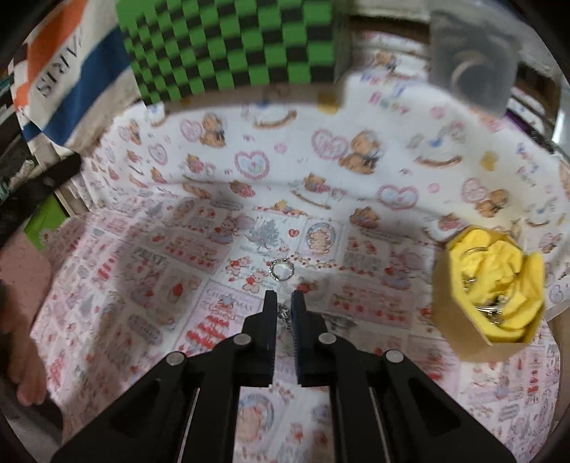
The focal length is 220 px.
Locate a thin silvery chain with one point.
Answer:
[284,313]

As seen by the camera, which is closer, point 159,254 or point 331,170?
point 331,170

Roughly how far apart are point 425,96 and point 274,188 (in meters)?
0.162

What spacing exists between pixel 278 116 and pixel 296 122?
0.015 m

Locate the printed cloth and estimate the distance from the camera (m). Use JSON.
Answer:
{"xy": [149, 270], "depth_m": 0.196}

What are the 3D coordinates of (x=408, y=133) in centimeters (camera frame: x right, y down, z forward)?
(8.9, -7.6, 12.3)

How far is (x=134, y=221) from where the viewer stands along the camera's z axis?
0.848 ft

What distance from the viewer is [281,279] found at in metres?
0.185

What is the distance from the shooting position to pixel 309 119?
14.3 centimetres

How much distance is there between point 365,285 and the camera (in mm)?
172

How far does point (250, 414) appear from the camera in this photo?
0.113 meters

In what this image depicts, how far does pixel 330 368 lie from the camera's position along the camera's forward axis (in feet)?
0.214

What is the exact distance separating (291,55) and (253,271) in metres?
0.170

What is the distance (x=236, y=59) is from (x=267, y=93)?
0.040 metres

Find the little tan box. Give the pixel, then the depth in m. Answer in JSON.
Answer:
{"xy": [459, 320], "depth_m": 0.111}

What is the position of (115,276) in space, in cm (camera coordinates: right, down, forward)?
(-19.4, 4.2, 19.6)

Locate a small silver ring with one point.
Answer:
(281,269)

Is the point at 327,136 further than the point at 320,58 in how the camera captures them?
Yes

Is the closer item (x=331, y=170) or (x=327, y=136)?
(x=327, y=136)

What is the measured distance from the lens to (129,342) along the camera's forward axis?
14.6 centimetres

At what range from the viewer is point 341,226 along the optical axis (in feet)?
0.697
